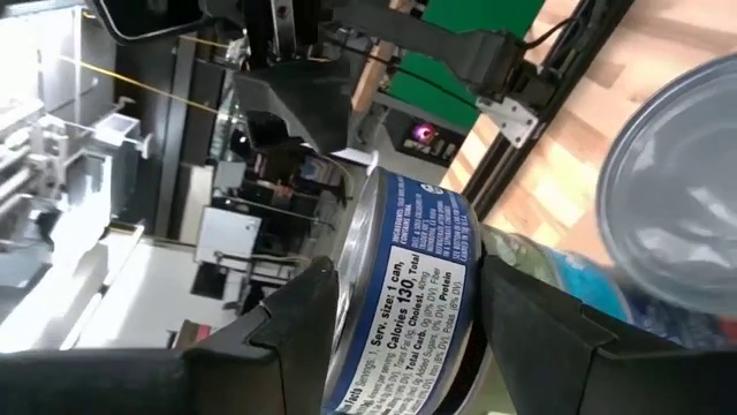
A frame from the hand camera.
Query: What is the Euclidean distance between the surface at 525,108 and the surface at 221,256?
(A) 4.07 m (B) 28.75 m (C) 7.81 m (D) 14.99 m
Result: A
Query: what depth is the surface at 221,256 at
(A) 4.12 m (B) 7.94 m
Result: A
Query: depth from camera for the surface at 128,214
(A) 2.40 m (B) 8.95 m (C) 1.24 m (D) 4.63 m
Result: D
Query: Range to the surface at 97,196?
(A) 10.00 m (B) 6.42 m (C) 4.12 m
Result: C
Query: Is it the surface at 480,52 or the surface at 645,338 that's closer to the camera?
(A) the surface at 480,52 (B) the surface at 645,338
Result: B
